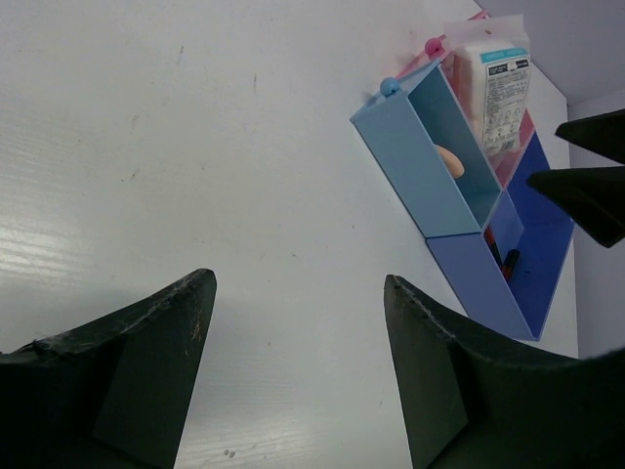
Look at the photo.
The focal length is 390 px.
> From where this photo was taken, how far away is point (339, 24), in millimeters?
Roughly 400 mm
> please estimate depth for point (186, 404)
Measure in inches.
Roughly 4.7 in
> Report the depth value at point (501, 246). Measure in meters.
Roughly 0.561 m
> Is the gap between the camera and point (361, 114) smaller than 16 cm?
Nope
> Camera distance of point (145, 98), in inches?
Roughly 10.6 in
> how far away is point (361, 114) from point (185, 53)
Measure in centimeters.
Roughly 17.5 cm
